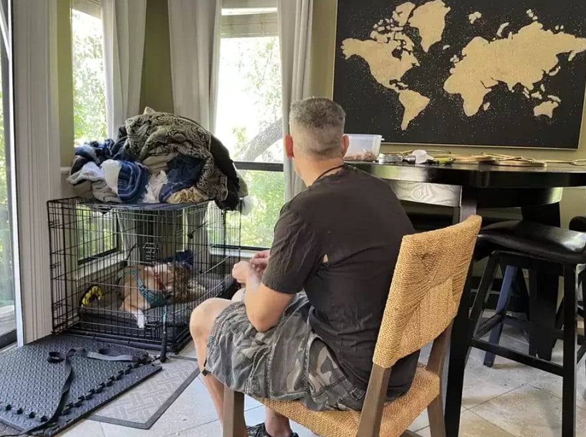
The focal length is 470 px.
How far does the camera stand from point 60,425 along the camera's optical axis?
168 centimetres

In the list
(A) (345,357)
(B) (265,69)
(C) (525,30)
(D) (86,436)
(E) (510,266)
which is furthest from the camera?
(B) (265,69)

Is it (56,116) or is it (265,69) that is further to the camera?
(265,69)

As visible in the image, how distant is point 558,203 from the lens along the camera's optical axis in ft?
8.53

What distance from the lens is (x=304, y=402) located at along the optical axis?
3.67 feet

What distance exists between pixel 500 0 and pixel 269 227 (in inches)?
78.9

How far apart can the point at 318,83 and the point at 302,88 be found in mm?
202

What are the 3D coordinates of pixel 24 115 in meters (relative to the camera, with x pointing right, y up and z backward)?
(-1.28, 0.49, -2.22)

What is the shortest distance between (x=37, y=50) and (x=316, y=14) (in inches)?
65.3

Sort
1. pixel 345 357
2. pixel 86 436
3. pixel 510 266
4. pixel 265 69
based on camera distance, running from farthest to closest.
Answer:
pixel 265 69
pixel 510 266
pixel 86 436
pixel 345 357

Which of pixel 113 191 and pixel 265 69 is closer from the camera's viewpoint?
pixel 113 191

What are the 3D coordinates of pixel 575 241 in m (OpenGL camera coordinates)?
(0.99, -0.08, -1.63)

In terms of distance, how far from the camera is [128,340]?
94.4 inches

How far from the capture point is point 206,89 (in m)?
3.10

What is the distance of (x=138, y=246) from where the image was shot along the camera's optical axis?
110 inches

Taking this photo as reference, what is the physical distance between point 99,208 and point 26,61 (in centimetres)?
76

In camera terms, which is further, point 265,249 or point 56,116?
point 265,249

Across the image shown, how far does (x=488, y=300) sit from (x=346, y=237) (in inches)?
84.3

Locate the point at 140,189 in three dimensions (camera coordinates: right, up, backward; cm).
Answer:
(-79, 15, -242)

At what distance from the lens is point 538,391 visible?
2.09m

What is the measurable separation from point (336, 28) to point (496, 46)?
0.96 metres

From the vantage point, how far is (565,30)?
101 inches

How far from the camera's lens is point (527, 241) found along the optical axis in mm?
1580
